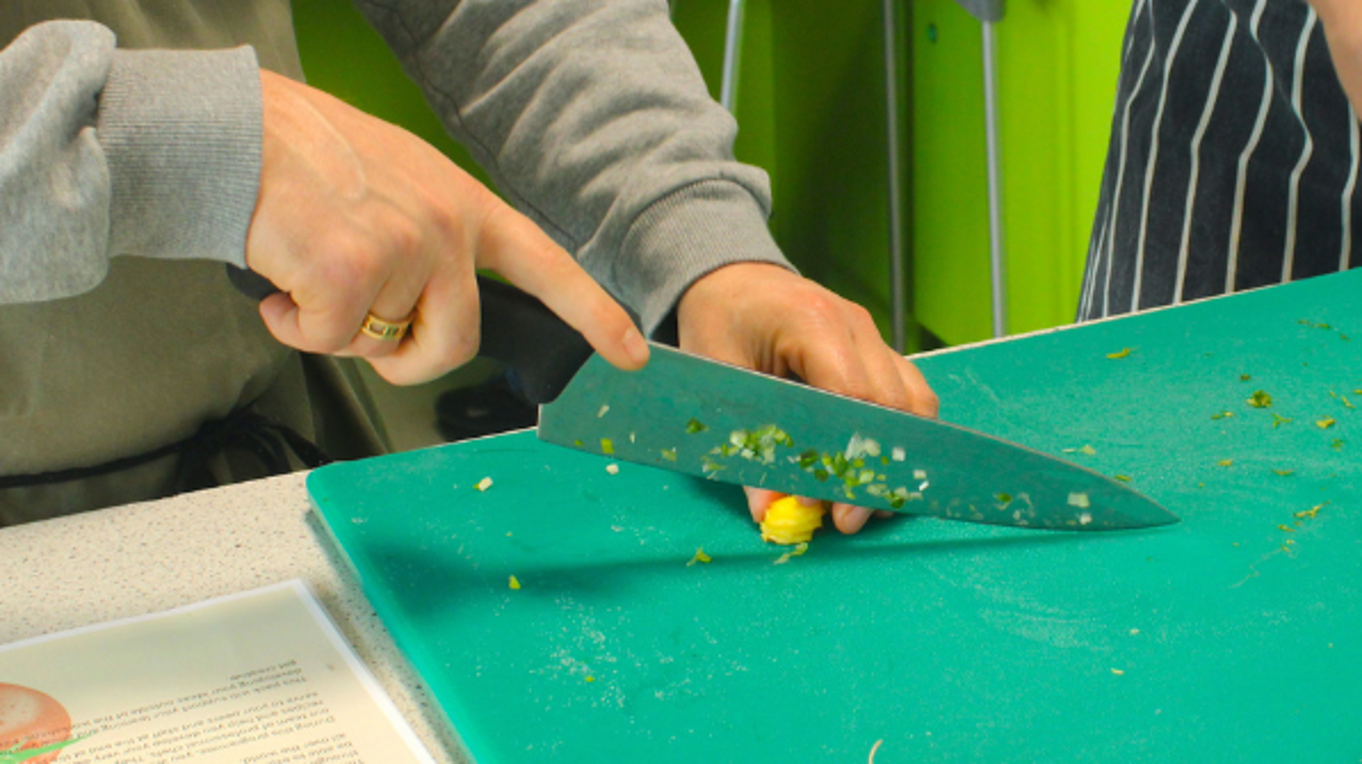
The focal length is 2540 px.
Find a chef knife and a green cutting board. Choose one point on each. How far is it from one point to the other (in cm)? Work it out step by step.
Chef knife: pixel (774, 434), depth: about 93.3 cm
Green cutting board: pixel (1130, 657), depth: about 86.8 cm
Offset in the image plane: about 14.7 cm
Depth offset = 93.3 - 86.8 = 6.5 cm
Straight-line distance = sqrt(offset in the image plane^2 + depth offset^2) = sqrt(14.7^2 + 6.5^2) = 16.1 cm
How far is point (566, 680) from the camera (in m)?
0.859
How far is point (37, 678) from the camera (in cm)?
86.6
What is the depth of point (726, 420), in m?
0.936
